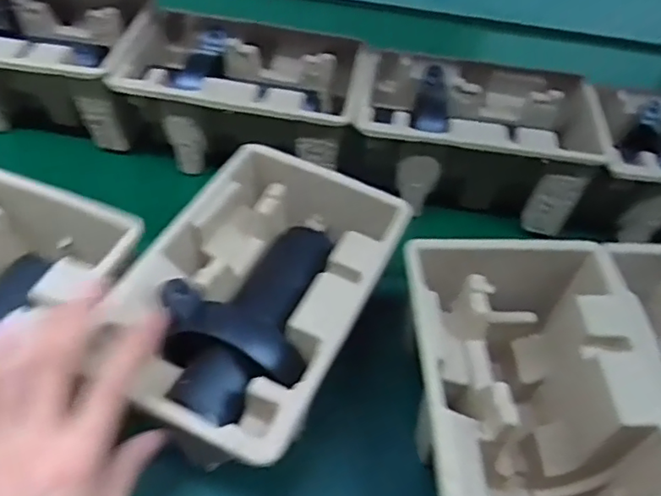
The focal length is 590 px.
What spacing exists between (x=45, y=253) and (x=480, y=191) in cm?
38.6

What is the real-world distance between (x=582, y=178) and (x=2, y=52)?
53.9 centimetres

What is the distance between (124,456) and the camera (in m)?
0.318

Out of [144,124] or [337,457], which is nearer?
[337,457]

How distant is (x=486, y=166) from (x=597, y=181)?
0.321 ft

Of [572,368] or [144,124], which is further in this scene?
[144,124]

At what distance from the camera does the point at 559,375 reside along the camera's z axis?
0.417 m

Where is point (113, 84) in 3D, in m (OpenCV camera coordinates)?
(-0.196, -0.148, 0.533)

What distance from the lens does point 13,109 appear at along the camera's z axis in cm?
60.4

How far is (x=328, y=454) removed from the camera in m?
0.420

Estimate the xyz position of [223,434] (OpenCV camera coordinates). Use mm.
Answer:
(-58, 100, 318)

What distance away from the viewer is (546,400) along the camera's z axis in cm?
43.7

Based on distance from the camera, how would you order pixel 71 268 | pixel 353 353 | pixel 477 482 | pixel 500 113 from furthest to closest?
pixel 500 113 > pixel 353 353 > pixel 71 268 > pixel 477 482

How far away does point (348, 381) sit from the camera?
0.439 metres

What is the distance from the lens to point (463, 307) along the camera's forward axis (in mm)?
406

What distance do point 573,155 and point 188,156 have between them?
357 mm

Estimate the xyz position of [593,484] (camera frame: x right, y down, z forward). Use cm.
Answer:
(17.4, 15.6, 39.0)

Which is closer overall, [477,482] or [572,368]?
[477,482]

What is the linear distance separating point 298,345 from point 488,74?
0.349 m

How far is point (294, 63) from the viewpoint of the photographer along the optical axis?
59.6cm

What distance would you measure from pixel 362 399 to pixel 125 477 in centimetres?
17.7

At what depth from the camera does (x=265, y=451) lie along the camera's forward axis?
0.315m

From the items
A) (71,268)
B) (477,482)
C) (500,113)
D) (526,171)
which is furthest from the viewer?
(500,113)
